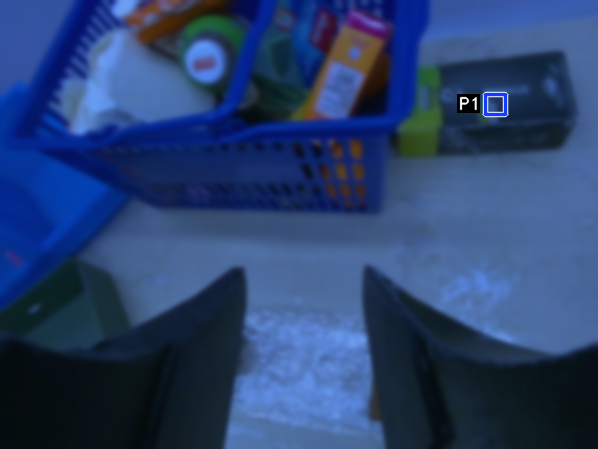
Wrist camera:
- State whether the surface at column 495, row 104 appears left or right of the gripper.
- Right
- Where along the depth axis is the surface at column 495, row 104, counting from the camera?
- Approximately 40.2 cm
